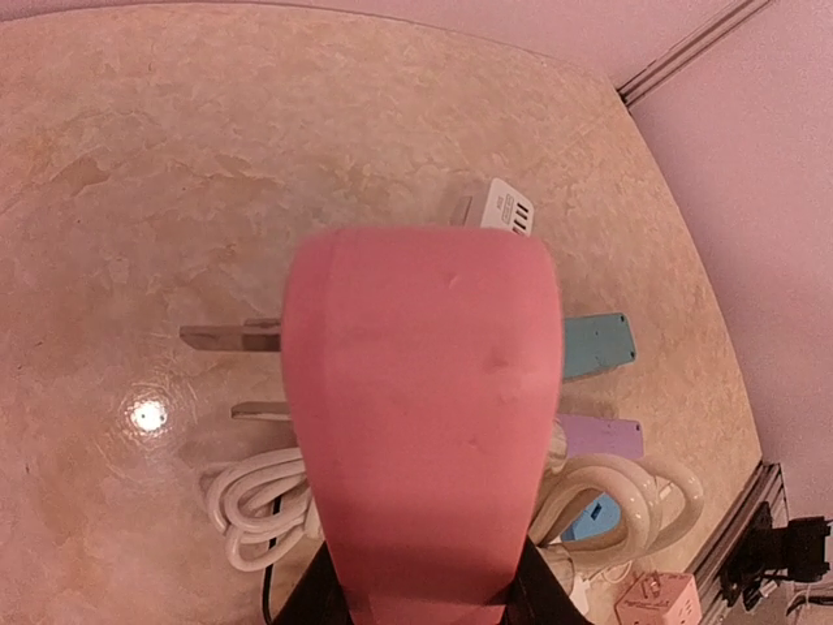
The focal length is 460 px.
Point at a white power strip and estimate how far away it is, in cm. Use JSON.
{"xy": [499, 207], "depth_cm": 37.6}
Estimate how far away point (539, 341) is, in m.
0.047
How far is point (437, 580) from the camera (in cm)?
6.6
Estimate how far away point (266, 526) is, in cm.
21.8
